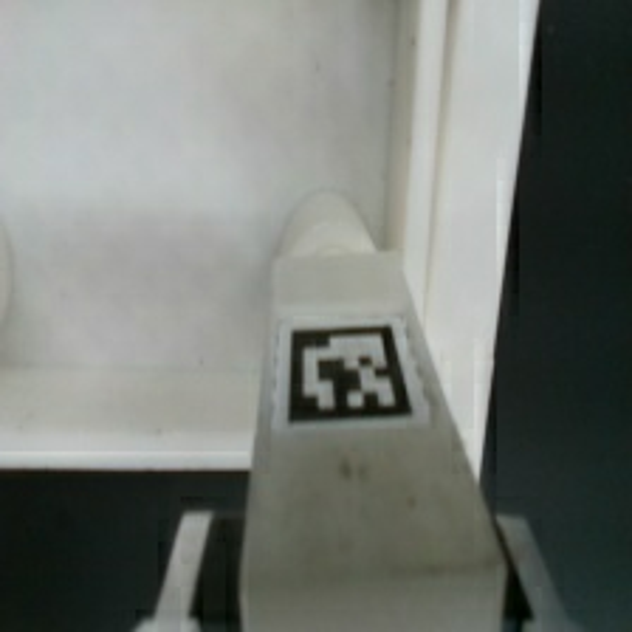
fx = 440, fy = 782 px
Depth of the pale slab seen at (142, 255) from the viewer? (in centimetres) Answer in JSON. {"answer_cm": 14.5}
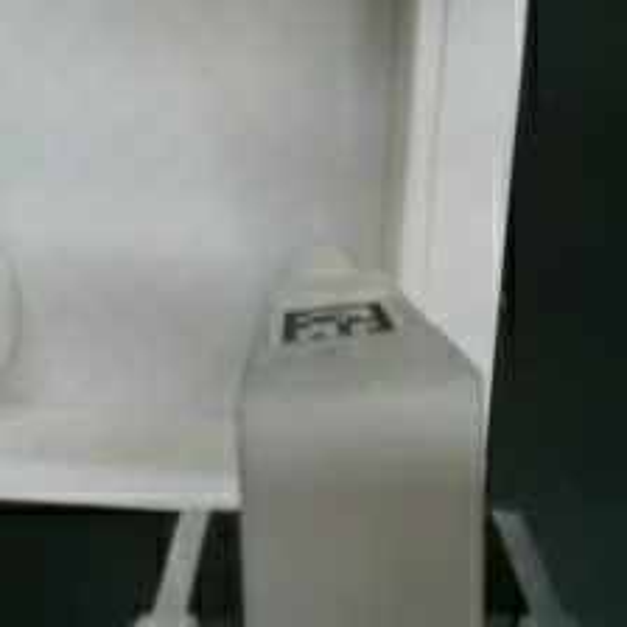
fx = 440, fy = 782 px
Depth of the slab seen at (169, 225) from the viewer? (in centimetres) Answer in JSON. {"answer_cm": 14.1}
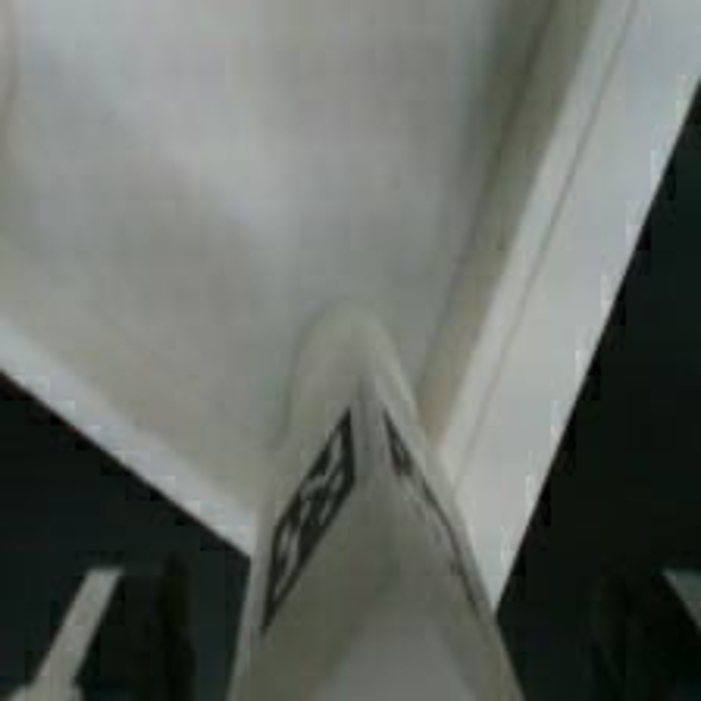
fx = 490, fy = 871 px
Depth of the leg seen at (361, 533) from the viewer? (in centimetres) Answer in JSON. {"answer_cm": 6.9}
